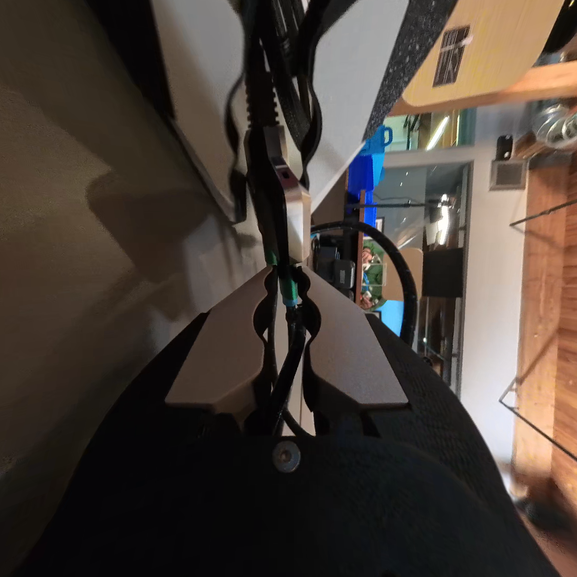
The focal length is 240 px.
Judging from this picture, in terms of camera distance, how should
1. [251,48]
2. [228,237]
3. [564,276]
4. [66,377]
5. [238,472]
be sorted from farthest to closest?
[564,276] > [228,237] > [251,48] > [66,377] > [238,472]

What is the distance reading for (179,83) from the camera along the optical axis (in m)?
0.081

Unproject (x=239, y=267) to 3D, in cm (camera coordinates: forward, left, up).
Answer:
(17.9, 3.6, 1.6)

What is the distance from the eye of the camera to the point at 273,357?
0.725 ft

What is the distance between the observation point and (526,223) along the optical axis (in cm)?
321.3

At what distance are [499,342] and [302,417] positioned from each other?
4.080 m

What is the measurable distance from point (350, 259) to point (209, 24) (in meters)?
1.713

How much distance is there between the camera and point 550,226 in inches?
122.35

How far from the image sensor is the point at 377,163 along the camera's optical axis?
1973 mm

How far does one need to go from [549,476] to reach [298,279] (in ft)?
16.845

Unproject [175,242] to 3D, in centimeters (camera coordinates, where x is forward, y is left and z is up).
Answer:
(11.2, 5.2, 2.1)

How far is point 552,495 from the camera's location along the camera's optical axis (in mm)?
3098

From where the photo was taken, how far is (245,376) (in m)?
0.071

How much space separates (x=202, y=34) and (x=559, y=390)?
4.750 m

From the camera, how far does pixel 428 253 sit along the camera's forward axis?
1.528m

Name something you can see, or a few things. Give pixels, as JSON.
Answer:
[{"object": "green band", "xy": [288, 290]}]

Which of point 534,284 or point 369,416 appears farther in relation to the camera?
point 534,284

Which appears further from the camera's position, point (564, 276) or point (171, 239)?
point (564, 276)
